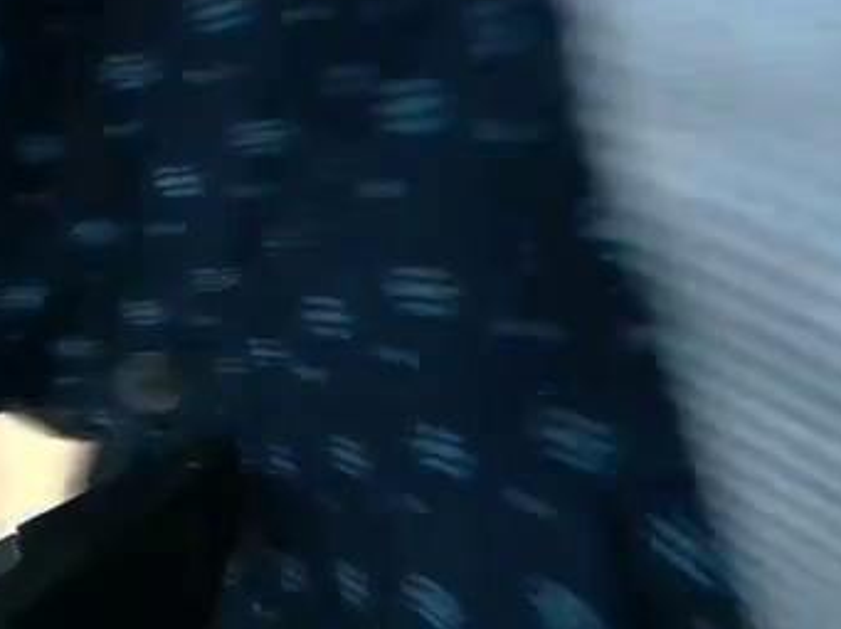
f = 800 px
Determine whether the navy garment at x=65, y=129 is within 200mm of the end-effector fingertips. Yep.
